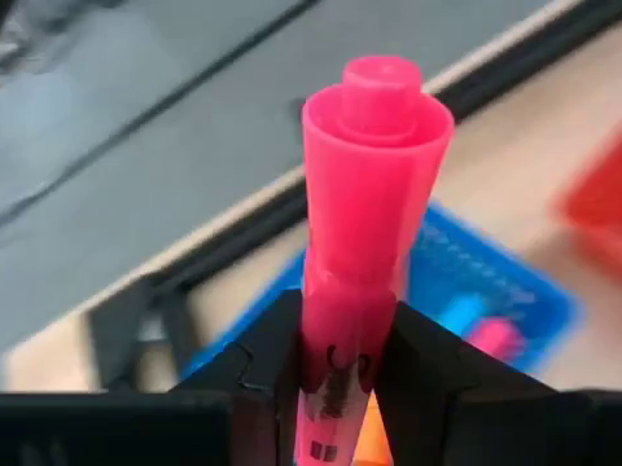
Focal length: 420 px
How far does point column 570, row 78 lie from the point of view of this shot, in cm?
Somewhere near 27.1 cm.
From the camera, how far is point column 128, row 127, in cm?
Looks like 182.4 cm.
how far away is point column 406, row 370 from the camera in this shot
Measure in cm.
About 7.6 cm from the camera.
